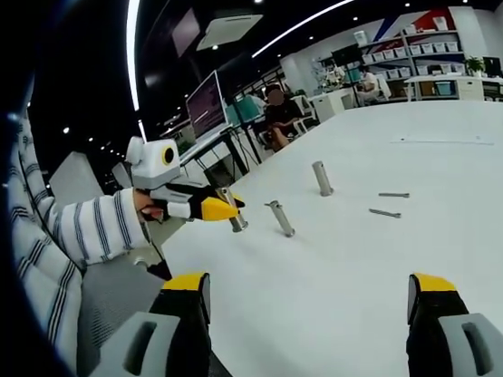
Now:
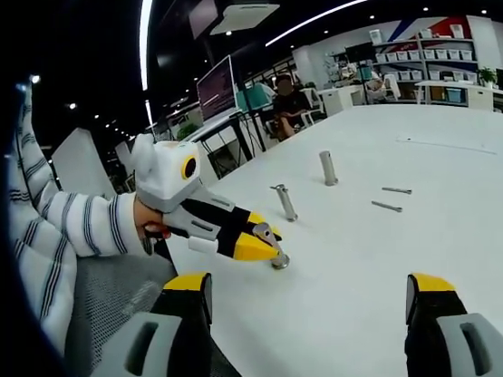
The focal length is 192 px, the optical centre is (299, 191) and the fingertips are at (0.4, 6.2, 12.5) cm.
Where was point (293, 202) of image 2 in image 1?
[288, 218]
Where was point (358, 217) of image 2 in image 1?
[355, 226]
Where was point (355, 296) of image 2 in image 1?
[356, 308]
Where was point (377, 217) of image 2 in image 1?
[374, 224]
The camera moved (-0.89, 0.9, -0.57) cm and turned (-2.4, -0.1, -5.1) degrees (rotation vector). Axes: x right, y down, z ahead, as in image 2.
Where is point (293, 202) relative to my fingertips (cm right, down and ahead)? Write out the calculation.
Match in image 1: (288, 218)
Lens distortion: small
With the camera's turn undone = (288, 218) rotated by (2.4, 0.1, 5.1) degrees = (286, 209)
Disparity in x = 286 − 293 = -7 px, too small to triangulate
Estimated depth ≈ 35.4 cm
Right of the camera = (x − centre x) × depth / focal length = (293 − 299) × 35.4 / 192 = -1.1 cm
Down from the camera = (y − centre y) × depth / focal length = (202 − 191) × 35.4 / 192 = 2.0 cm
From the fingertips = (right, down, depth) − fingertips = (-1.1, 2.0, 35.4) − (0.4, 6.2, 12.5) = (-1.5, -4.2, 22.9) cm
Between the fingers? no
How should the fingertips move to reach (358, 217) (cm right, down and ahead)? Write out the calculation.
Match in image 1: (355, 226)
Lens distortion: small
With the camera's turn undone = (355, 226) rotated by (2.4, 0.1, 5.1) degrees = (352, 223)
Disparity in x = 352 − 358 = -6 px, too small to triangulate
Estimated depth ≈ 27.0 cm
Right of the camera ≈ 8.6 cm
Down from the camera ≈ 3.7 cm
From the fingertips = (right, down, depth) − fingertips = (8.6, 3.7, 27.0) − (0.4, 6.2, 12.5) = (8.2, -2.5, 14.5) cm
Between the fingers? no
